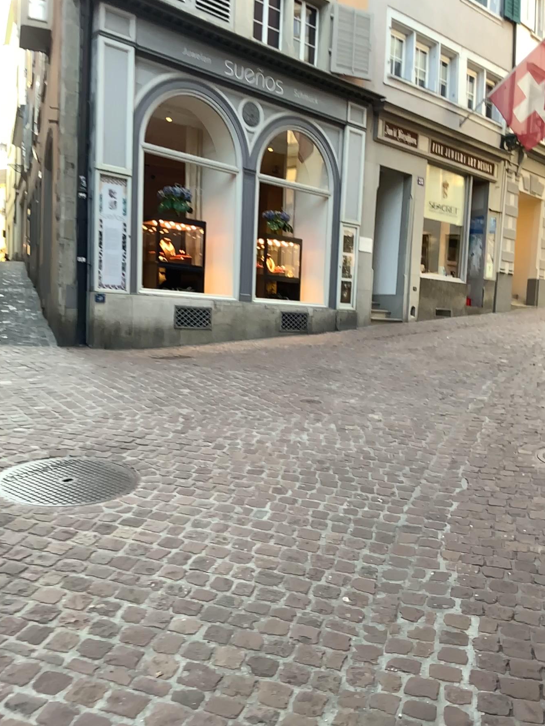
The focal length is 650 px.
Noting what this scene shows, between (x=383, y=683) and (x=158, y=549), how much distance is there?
3.63 ft

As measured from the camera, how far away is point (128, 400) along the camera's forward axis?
4942 mm

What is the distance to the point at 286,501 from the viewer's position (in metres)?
3.31

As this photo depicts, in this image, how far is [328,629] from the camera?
2220 millimetres

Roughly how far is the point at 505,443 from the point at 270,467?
1.77 metres

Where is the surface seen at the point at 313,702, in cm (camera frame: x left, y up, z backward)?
(-12, -97, -186)

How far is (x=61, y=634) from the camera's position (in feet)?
6.78

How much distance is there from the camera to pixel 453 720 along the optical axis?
180cm

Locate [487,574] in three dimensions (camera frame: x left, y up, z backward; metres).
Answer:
(-0.87, -0.85, -2.62)

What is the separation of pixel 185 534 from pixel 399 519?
1058 mm

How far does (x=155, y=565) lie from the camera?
255 centimetres

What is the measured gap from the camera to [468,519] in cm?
318

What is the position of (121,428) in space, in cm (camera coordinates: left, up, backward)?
(99, -43, -429)

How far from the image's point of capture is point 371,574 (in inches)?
103

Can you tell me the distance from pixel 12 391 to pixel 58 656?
3.27 meters

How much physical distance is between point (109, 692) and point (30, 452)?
216cm

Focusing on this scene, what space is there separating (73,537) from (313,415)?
2542 millimetres

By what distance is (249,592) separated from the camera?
2413 millimetres
